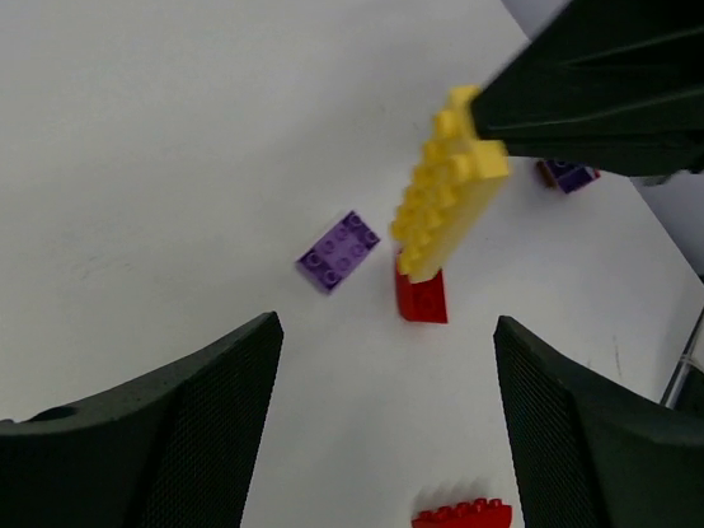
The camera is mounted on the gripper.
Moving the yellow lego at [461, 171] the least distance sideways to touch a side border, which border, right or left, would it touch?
right
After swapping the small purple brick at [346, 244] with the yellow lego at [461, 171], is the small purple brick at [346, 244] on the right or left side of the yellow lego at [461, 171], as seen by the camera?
right
